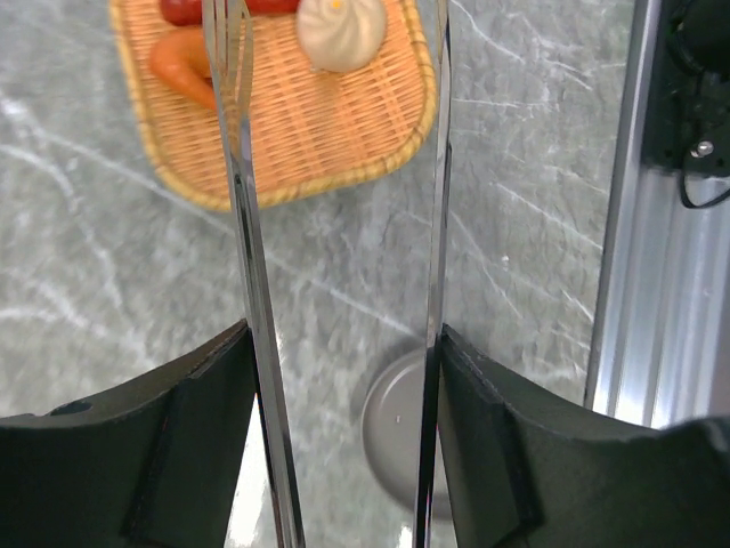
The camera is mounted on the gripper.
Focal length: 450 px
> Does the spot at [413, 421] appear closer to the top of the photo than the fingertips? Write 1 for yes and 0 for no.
0
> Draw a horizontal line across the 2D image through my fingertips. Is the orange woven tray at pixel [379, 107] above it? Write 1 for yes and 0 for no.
1
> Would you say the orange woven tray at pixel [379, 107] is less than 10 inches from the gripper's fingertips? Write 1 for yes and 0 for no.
1
